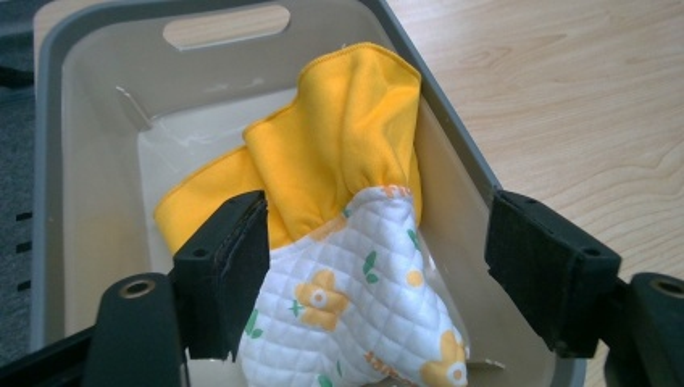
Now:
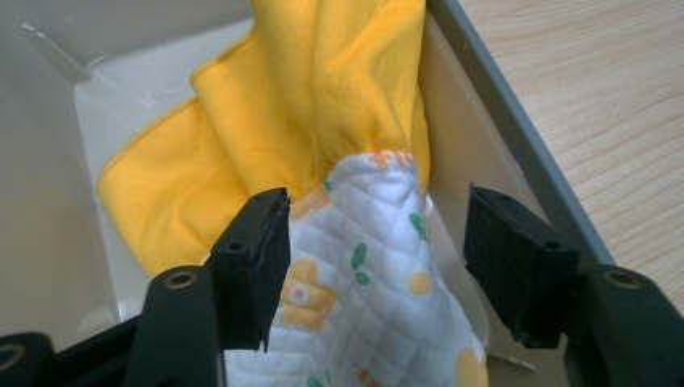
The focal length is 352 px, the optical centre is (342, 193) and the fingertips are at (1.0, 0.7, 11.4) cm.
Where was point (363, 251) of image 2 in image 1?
[373, 257]
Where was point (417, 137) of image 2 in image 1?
[413, 183]
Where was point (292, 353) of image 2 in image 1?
[308, 351]
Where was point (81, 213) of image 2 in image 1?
[136, 234]
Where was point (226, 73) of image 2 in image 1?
[271, 129]
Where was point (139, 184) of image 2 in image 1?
[191, 210]
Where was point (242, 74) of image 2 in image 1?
[283, 131]
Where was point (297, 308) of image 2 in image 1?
[316, 310]
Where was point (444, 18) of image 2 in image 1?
[432, 100]
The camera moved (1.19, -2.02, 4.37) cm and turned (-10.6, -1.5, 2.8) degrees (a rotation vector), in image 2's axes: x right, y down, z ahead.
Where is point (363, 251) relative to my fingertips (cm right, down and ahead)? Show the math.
Same point in image 1: (373, 257)
Lens distortion: small
Corrected for the turn = (373, 257) rotated by (10.6, 1.5, -2.8) degrees = (383, 190)
Parallax in y = 190 - 251 = -61 px
Pixels from centre = 190 - 193 = -3 px
Depth = (focal length × move down - pixels from centre × move ahead) / parallax = (352 × (-2.02) - (-3) × 4.37) / (-61) = (-711.04 - (-13.11)) / (-61) = -697.93 / (-61) = 11.4 cm
Right of the camera = (x - centre x) × depth / focal length = (363 - 342) × 11.4 / 352 = 0.7 cm
Down from the camera = (y - centre y) × depth / focal length = (251 - 193) × 11.4 / 352 = 1.9 cm
Offset = (right, down, depth) - fingertips = (0.7, 1.9, 11.4) - (1.0, 0.7, 11.4) = (-0.3, 1.2, 0.0) cm
Is that point where the fingertips would close? maybe
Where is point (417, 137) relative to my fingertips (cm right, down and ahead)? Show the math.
Same point in image 1: (413, 183)
Lens distortion: small
Corrected for the turn = (413, 183) rotated by (10.6, 1.5, -2.8) degrees = (422, 113)
Parallax in y = 113 - 137 = -24 px
Pixels from centre = 113 - 193 = -80 px
Depth = (focal length × move down - pixels from centre × move ahead) / parallax = (352 × (-2.02) - (-80) × 4.37) / (-24) = (-711.04 - (-349.6)) / (-24) = -361.44 / (-24) = 15.1 cm
Right of the camera = (x - centre x) × depth / focal length = (417 - 342) × 15.1 / 352 = 3.2 cm
Down from the camera = (y - centre y) × depth / focal length = (137 - 193) × 15.1 / 352 = -2.4 cm
Offset = (right, down, depth) - fingertips = (3.2, -2.4, 15.1) - (1.0, 0.7, 11.4) = (2.2, -3.1, 3.7) cm
Is that point where the fingertips would close? no
